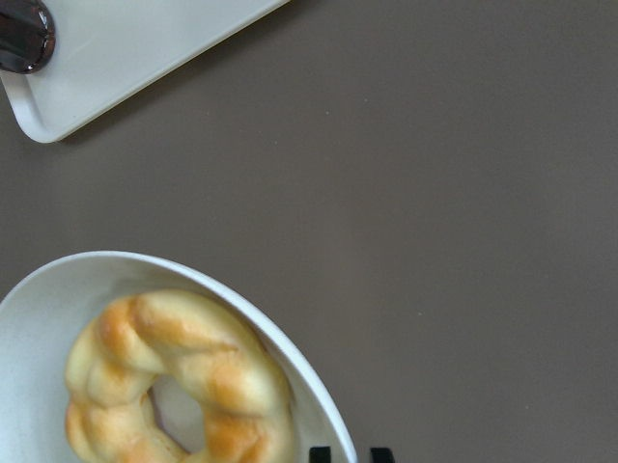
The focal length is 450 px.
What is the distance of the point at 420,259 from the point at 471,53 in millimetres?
129

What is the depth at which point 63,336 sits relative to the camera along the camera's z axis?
0.211 m

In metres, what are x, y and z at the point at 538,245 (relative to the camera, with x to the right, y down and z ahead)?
(0.136, 0.009, 0.265)

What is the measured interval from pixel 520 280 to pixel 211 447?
0.199m

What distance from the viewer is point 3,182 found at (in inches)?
16.31

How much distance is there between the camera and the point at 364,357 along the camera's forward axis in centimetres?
31.5

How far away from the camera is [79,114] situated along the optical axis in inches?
14.48

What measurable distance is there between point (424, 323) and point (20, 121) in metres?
0.368

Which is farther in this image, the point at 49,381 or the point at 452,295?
the point at 452,295

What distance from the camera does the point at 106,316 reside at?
18.4 cm

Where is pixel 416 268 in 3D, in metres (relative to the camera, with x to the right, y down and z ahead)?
(0.070, 0.025, 0.293)

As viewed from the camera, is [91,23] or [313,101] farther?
[91,23]

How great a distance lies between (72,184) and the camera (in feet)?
1.262

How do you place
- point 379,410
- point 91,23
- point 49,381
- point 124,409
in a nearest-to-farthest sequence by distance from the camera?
point 124,409
point 49,381
point 379,410
point 91,23

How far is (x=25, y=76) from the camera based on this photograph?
0.382m

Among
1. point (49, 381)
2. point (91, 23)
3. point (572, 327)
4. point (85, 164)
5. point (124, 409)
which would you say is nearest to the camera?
point (124, 409)

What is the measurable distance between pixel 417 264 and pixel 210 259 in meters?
0.158

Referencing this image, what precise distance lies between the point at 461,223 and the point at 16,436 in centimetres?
27.0

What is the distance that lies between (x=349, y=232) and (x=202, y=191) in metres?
0.119

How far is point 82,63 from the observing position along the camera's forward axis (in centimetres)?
35.9

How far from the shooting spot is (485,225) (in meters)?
0.274

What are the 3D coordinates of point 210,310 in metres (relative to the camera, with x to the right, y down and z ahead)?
(-0.040, 0.032, 0.180)
